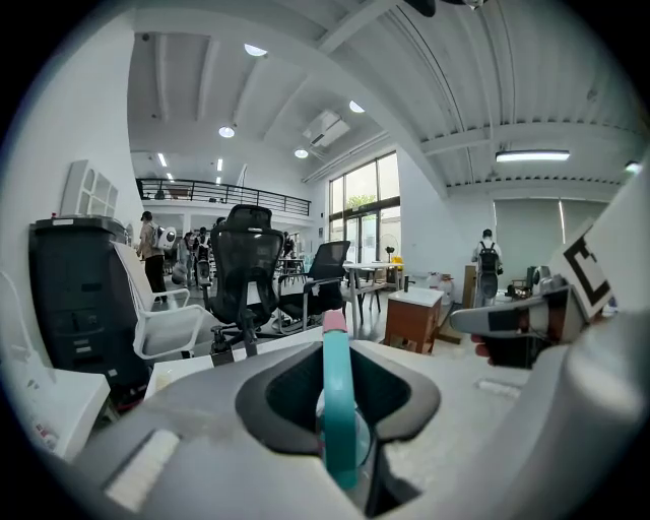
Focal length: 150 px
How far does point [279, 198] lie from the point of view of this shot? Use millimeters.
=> 5768 millimeters
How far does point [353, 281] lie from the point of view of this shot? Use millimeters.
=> 1337 millimeters
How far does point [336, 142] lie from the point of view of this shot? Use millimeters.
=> 4821 millimeters
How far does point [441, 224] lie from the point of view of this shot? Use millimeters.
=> 3084 millimeters
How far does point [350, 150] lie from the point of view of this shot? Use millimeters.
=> 4276 millimeters
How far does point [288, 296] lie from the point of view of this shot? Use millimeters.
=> 1381 millimeters
